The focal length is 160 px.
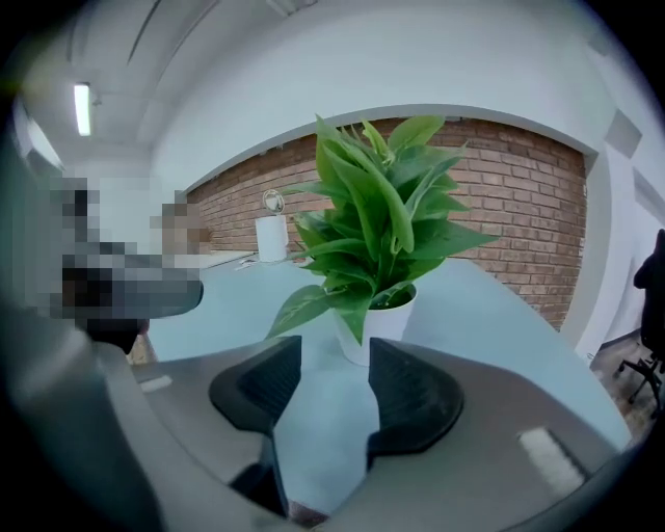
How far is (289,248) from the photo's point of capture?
95.2 centimetres

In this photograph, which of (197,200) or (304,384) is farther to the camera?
(197,200)

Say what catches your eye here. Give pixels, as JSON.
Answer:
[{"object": "white pot", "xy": [387, 322]}]

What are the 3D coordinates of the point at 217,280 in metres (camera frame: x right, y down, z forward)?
(-0.429, 0.061, 0.496)

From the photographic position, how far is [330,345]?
0.674 feet

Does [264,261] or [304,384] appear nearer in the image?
[304,384]

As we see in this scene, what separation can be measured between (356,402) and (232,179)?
144.2 centimetres

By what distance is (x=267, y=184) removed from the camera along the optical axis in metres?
0.903

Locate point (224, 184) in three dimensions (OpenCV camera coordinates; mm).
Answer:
(-899, -649, 1052)

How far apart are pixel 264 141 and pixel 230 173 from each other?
0.539 m

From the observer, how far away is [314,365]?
0.172 m

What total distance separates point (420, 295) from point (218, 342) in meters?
0.403

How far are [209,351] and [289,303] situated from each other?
17.3 centimetres

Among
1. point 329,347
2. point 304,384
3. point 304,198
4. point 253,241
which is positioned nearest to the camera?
point 304,384

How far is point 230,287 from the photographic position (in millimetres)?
427

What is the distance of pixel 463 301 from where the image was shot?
10.81 inches

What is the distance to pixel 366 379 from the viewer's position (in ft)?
0.480

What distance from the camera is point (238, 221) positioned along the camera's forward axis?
3.548 ft
